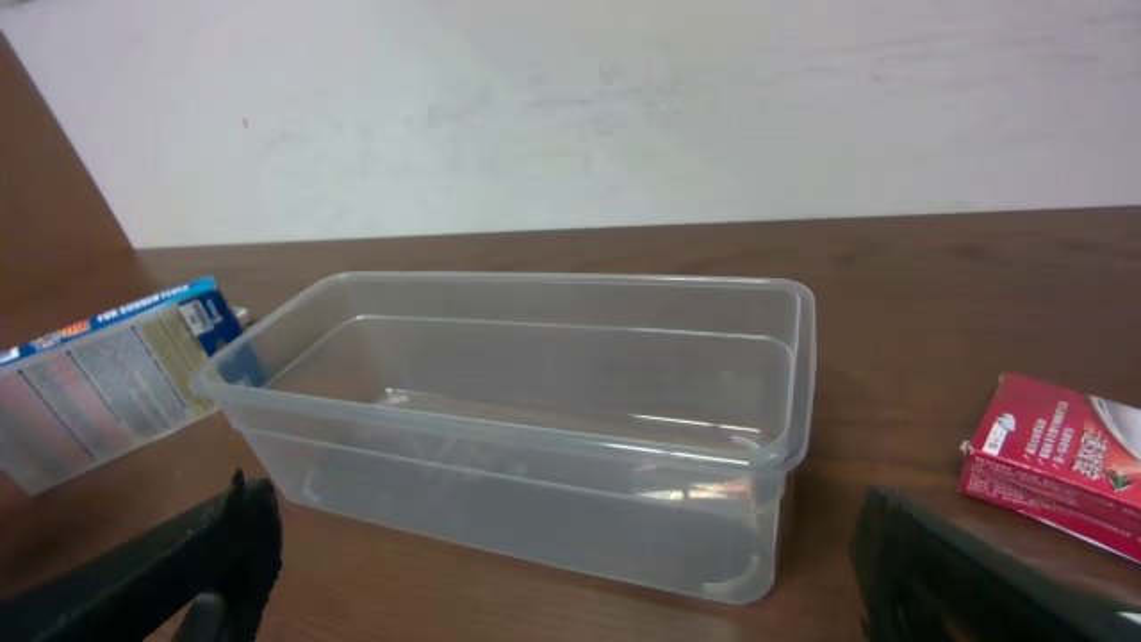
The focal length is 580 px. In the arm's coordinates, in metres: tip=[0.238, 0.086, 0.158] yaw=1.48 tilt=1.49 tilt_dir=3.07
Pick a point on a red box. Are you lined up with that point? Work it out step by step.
Red box: at (1052, 466)
Where the gripper would land if lowered straight down: below the picture
Error right in the picture ≈ 0.181 m
Error up in the picture ≈ 0.121 m
Picture right, in the arm's axes = (cos(yaw), sin(yaw)) = (cos(1.48), sin(1.48)) = (0.091, 0.996)
Picture up, in the arm's axes = (-sin(yaw), cos(yaw)) = (-0.996, 0.091)
Move = error right × picture right + error up × picture up = 0.181 × (0.091, 0.996) + 0.121 × (-0.996, 0.091) = (-0.104, 0.191) m
New position = tip + move = (0.238, 0.086) + (-0.104, 0.191) = (0.134, 0.277) m
Length of the move = √((-0.104)² + 0.191²) = 0.217 m
Lined up (within 0.02 m)? 0.217 ≥ 0.02, so no
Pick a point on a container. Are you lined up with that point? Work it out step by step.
Container: at (457, 375)
Where the gripper would land if lowered straight down: below the picture
Error right in the picture ≈ -0.111 m
Error up in the picture ≈ 0.266 m
Picture right, in the arm's axes = (cos(yaw), sin(yaw)) = (cos(1.48), sin(1.48)) = (0.091, 0.996)
Picture up, in the arm's axes = (-sin(yaw), cos(yaw)) = (-0.996, 0.091)
Move = error right × picture right + error up × picture up = -0.111 × (0.091, 0.996) + 0.266 × (-0.996, 0.091) = (-0.275, -0.086) m
New position = tip + move = (0.238, 0.086) + (-0.275, -0.086) = (-0.037, 0.000) m
Length of the move = √((-0.275)² + (-0.086)²) = 0.288 m
Lined up (within 0.02 m)? 0.288 ≥ 0.02, so no
